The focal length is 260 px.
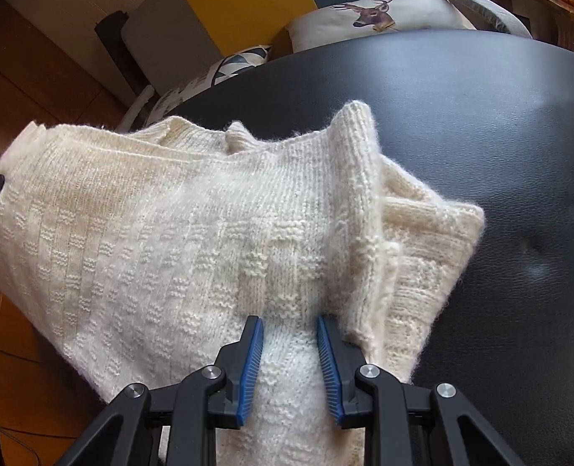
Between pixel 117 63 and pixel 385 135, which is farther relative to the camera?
pixel 117 63

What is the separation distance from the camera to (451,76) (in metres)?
0.206

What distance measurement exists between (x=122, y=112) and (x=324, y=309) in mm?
1766

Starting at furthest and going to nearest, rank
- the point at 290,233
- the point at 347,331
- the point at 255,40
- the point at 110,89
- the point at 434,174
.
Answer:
the point at 110,89, the point at 255,40, the point at 434,174, the point at 290,233, the point at 347,331

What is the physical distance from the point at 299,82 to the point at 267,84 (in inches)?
2.37

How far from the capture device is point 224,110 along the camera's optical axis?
1.168ft

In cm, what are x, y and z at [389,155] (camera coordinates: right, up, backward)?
(8.4, 6.5, -19.5)

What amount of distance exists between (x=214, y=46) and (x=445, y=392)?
3.331 ft

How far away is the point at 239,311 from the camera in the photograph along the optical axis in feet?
0.419

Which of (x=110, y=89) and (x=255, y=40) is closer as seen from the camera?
(x=255, y=40)

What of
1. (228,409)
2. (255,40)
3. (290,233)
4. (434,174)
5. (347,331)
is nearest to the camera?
(228,409)

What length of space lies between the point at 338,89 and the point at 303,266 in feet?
0.772

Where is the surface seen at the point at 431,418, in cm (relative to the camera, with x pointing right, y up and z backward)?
(4.5, -5.6, -5.4)

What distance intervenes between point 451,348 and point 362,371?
0.087m

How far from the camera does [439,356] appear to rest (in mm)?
121

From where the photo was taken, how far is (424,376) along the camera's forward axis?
119 millimetres

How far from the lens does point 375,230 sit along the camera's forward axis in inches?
4.27

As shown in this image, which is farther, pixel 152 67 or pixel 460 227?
pixel 152 67

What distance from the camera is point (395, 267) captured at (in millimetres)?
105

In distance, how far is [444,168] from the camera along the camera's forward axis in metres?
0.170

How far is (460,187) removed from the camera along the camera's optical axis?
158mm

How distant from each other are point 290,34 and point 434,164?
26.68 inches

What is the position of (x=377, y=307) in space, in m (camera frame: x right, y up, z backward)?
(0.037, -0.030, -0.099)
